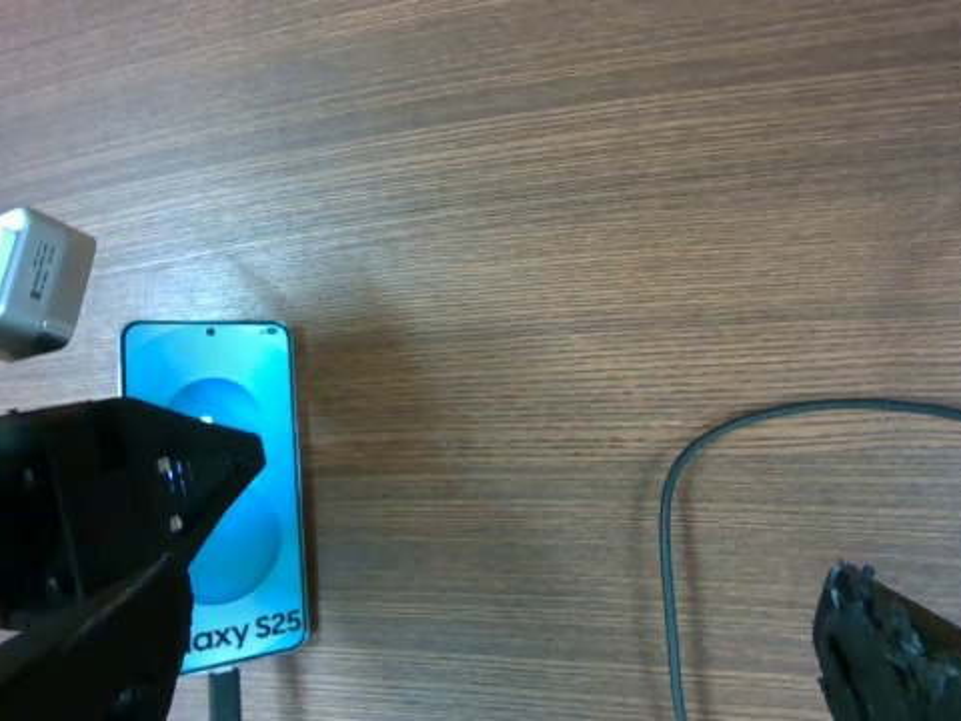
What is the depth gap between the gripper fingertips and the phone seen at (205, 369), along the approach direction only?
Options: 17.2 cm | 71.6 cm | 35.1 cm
17.2 cm
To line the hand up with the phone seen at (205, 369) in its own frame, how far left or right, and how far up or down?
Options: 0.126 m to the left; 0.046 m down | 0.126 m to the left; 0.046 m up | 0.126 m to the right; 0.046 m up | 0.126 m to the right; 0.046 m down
0.126 m to the left; 0.046 m down
